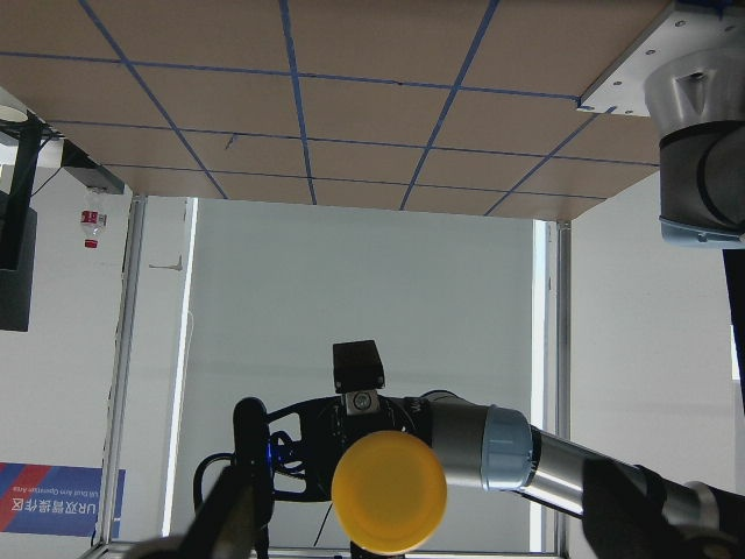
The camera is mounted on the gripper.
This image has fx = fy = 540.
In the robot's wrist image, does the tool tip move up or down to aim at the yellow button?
down
